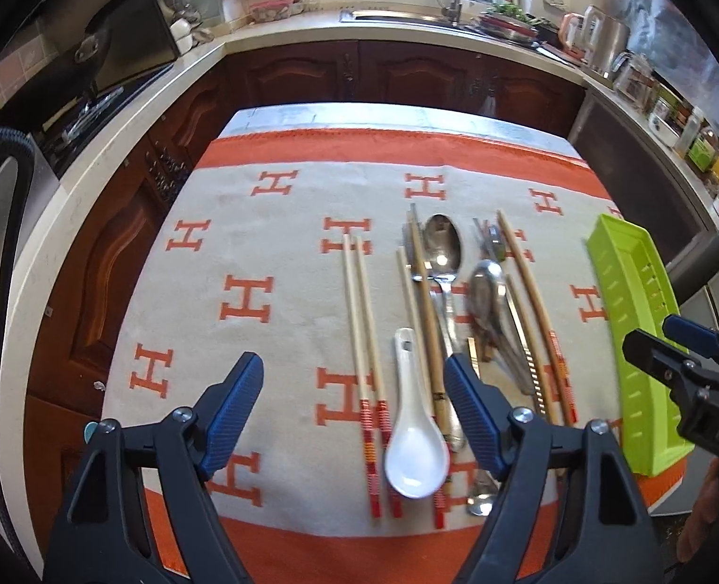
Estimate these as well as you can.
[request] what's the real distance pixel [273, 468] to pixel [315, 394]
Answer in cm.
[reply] Approximately 6.6cm
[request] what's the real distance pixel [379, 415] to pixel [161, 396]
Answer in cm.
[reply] Approximately 18.0cm
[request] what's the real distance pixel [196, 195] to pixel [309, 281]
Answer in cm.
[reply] Approximately 20.1cm
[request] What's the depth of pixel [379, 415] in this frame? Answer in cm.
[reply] Approximately 19.6cm
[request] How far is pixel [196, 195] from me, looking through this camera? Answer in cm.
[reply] Approximately 30.6cm
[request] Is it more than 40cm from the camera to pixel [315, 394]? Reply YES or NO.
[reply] NO
